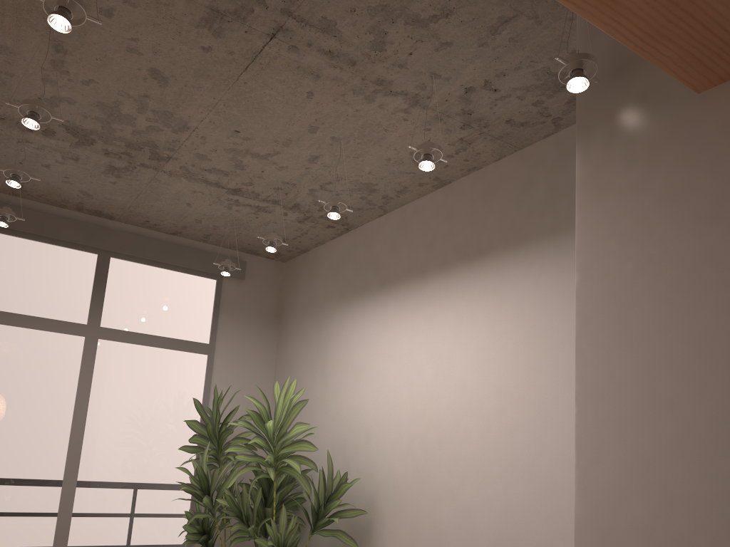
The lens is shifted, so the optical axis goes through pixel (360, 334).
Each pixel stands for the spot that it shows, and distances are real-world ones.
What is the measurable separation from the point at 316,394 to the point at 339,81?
2723mm

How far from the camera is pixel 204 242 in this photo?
18.6ft

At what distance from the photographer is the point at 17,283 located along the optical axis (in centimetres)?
480

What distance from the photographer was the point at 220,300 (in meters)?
5.69

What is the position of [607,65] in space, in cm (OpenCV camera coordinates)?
(89, -97, 227)

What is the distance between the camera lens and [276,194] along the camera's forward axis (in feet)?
14.7

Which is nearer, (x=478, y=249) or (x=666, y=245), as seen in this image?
(x=666, y=245)

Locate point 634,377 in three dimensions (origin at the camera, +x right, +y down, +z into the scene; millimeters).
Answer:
(863, 134, 1980)

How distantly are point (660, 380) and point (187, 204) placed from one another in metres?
3.80

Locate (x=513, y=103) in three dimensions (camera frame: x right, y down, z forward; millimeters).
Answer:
(767, -1156, 3146)

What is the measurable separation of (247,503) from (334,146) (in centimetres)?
231

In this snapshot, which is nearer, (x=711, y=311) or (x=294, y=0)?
(x=711, y=311)

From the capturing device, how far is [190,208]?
4858mm

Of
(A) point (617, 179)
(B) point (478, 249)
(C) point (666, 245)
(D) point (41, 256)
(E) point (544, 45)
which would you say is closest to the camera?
(C) point (666, 245)

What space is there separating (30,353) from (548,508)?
12.8 ft

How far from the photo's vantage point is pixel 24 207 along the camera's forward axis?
4900mm

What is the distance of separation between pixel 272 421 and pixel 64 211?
8.71ft

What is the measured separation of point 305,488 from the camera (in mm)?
4007

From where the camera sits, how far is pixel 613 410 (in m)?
2.02

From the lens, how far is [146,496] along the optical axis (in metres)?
5.13

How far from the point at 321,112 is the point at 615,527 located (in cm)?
248

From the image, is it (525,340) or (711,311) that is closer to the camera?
(711,311)

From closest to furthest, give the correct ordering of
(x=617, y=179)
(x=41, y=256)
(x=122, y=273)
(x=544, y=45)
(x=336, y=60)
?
1. (x=617, y=179)
2. (x=544, y=45)
3. (x=336, y=60)
4. (x=41, y=256)
5. (x=122, y=273)
